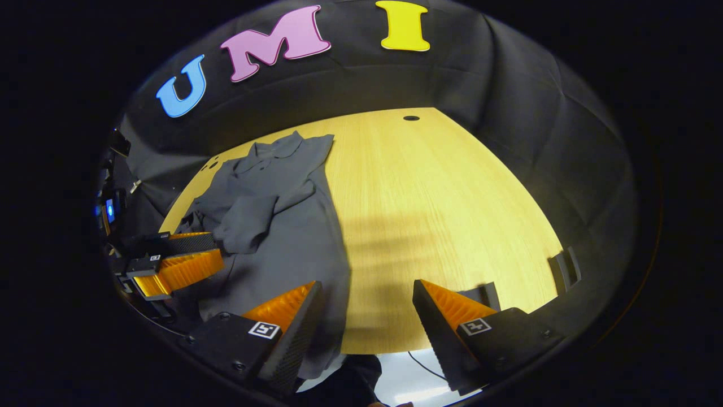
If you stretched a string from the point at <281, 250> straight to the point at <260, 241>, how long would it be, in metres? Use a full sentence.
The point at <281, 250> and the point at <260, 241> sit about 0.050 metres from each other.
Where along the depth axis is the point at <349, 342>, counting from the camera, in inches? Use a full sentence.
The camera sees the point at <349, 342> at a depth of 5.8 inches.
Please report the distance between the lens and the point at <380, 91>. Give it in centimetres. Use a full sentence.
Looking through the camera, the point at <380, 91> is about 53.1 centimetres away.
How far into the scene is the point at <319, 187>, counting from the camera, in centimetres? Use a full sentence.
The point at <319, 187> lies at roughly 29.4 centimetres from the camera.
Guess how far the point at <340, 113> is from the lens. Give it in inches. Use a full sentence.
The camera sees the point at <340, 113> at a depth of 24.5 inches.
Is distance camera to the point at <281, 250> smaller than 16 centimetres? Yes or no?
no
